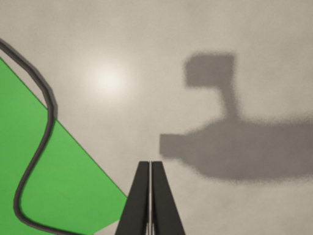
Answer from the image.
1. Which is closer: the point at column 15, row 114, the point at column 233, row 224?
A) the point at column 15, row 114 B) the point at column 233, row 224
A
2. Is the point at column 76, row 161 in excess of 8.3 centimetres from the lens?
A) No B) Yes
B
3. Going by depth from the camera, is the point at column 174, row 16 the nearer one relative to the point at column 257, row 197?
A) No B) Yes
B
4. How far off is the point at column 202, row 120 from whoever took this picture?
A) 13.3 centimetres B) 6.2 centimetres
A
